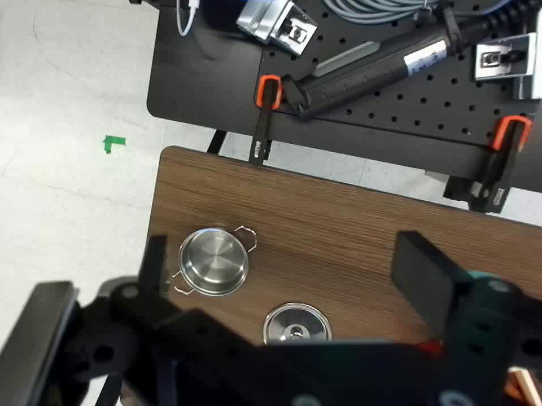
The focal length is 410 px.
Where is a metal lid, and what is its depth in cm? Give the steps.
Position in the image: (296, 322)
Endpoints: (263, 324), (327, 320)
Apparent span = sqrt((327 - 263)^2 + (324 - 320)^2) = 64 px
Real span ≈ 9.3 cm
Distance = focal length * real span / apparent span = 410 * 9.3 / 64 = 59.6 cm
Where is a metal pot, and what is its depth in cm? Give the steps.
Position in the image: (214, 252)
Endpoints: (178, 258), (247, 262)
Apparent span = sqrt((247 - 178)^2 + (262 - 258)^2) = 69 px
Real span ≈ 10.2 cm
Distance = focal length * real span / apparent span = 410 * 10.2 / 69 = 60.6 cm
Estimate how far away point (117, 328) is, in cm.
11.0
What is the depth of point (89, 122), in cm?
146.4
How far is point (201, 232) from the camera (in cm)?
60.8
